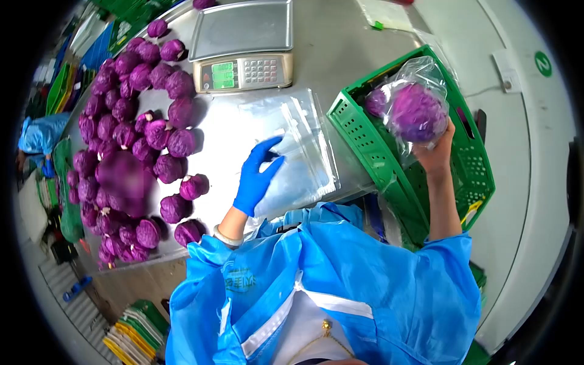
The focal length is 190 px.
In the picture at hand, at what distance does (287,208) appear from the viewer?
2.130 feet

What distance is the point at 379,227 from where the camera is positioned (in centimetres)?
122.4

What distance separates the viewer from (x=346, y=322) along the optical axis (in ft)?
0.454

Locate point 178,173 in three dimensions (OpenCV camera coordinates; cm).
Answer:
(-40.6, -3.8, 55.5)

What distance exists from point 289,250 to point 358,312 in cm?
15.0

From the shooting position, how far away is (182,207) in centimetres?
56.1

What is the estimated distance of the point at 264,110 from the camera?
58.6 centimetres

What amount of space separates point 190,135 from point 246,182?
0.339 m

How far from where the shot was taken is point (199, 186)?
0.561 metres

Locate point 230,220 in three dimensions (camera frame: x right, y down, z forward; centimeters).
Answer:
(-12.8, 7.2, 34.6)

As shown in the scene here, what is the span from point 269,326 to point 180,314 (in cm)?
11.9

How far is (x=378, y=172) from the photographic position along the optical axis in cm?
53.5

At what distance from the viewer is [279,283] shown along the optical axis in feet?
0.648

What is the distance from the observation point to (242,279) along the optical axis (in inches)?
8.96

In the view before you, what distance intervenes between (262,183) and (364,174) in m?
0.460

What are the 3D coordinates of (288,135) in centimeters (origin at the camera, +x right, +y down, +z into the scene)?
(-2.3, -15.7, 58.4)

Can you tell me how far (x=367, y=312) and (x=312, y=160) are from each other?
1.689ft
